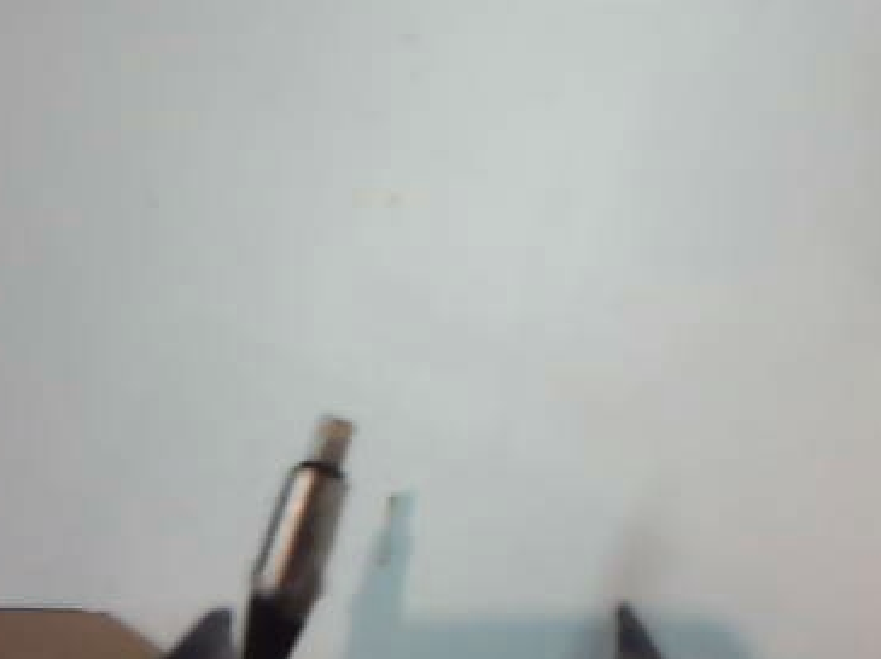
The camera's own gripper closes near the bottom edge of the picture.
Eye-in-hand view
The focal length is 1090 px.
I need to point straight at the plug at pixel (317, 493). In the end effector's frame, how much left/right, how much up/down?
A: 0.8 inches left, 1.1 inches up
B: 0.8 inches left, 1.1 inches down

B: 0.8 inches left, 1.1 inches down

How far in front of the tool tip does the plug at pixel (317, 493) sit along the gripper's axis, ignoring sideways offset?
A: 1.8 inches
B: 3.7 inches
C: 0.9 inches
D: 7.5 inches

A: 1.8 inches

